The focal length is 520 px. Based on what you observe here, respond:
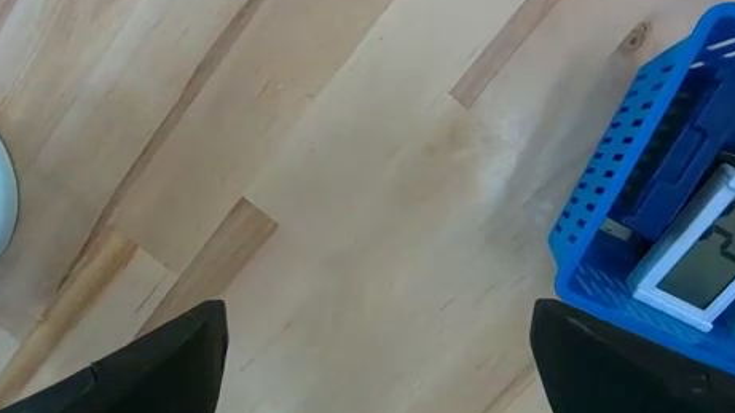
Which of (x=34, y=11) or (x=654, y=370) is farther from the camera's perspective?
(x=34, y=11)

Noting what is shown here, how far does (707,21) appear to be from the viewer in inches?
6.99

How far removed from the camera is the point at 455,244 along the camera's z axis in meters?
0.250

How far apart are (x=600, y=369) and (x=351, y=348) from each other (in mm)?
187

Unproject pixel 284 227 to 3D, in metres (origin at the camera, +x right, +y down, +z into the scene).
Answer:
(-0.040, 0.010, 0.248)

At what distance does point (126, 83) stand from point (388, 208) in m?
0.134

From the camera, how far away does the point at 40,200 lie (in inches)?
9.55

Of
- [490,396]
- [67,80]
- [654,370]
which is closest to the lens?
[654,370]

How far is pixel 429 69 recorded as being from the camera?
23.5 centimetres

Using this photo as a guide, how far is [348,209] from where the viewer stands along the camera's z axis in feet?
0.808

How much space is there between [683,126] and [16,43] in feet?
0.919

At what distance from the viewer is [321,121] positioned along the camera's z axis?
0.239 meters

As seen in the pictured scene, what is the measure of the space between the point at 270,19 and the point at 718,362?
231 mm

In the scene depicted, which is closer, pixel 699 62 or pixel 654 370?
pixel 654 370

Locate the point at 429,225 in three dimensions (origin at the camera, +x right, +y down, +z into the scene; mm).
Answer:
(29, 9, 249)

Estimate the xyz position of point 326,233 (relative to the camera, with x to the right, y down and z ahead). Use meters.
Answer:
(-0.020, 0.013, 0.248)

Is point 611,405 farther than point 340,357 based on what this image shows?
No

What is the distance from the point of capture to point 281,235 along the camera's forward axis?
0.814ft

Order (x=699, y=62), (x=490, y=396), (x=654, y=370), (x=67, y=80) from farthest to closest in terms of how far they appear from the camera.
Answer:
(x=490, y=396), (x=67, y=80), (x=699, y=62), (x=654, y=370)

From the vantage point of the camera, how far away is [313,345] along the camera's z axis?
0.850ft

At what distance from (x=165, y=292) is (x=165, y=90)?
9.9cm

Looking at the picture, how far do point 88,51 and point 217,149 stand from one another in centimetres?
7.3

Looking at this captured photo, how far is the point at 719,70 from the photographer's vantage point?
0.192 metres
